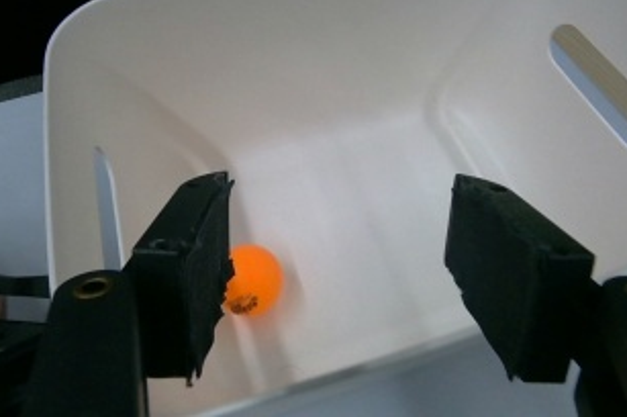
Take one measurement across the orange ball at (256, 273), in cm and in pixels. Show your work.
True size ~ 4.0 cm
Edges: (250, 315), (261, 246)
Apparent size = sqrt((261 - 250)**2 + (315 - 246)**2) = 70 px
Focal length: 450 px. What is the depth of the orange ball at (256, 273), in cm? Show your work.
Depth = focal length * true size / apparent size = 450 * 4.0 / 70 = 25.7 cm
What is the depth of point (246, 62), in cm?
25.7
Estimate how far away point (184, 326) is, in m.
0.071
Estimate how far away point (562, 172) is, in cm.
26.1
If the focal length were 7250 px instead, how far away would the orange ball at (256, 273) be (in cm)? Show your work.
Depth = focal length * true size / apparent size = 7250 * 4.0 / 70 = 414.3 cm
